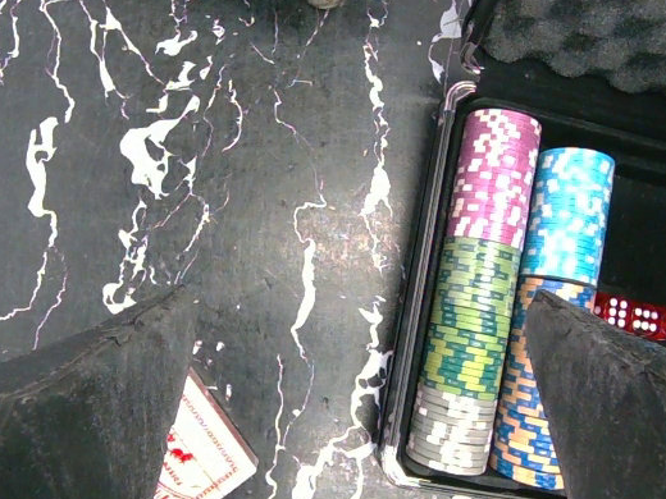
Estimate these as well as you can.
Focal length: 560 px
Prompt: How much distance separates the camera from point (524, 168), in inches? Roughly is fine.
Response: The camera is 11 inches from point (524, 168).

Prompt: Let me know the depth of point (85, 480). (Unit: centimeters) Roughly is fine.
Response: I'd estimate 10 centimeters.

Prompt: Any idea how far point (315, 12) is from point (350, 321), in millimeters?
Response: Close to 176 millimeters.

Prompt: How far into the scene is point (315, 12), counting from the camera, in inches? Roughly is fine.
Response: I'd say 12 inches.

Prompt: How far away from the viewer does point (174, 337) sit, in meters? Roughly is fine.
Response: Maybe 0.14 meters.

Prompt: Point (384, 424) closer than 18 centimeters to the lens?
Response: No.

